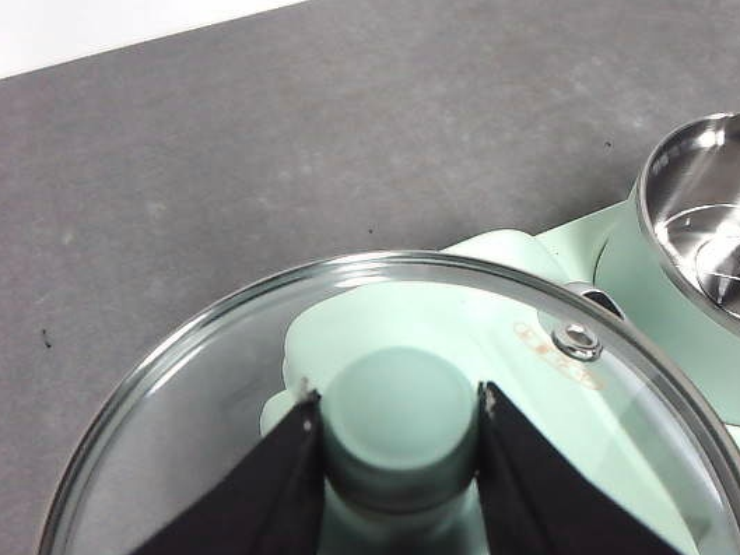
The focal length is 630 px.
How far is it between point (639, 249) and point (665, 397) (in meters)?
0.178

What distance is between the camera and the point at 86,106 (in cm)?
54.8

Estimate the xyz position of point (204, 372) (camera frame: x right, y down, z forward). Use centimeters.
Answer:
(-4.2, 2.4, 16.7)

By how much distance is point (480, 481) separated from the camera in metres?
0.115

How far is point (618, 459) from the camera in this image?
155mm

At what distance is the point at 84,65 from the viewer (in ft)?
1.892

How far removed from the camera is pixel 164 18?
0.583 m

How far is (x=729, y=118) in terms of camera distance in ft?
1.088

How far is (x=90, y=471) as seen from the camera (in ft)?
0.485

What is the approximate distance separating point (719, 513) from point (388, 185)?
1.279ft

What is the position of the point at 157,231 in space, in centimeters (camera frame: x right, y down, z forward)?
(-15.7, -3.5, 48.0)

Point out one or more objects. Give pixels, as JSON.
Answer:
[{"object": "glass lid", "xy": [404, 429]}]

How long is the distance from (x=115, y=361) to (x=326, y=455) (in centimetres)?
35.3

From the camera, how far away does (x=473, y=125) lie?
1.771 feet

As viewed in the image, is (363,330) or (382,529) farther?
(363,330)

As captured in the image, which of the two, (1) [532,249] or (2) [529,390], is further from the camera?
(1) [532,249]

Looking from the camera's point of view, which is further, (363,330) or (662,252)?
(662,252)

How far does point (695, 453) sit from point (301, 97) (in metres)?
0.475
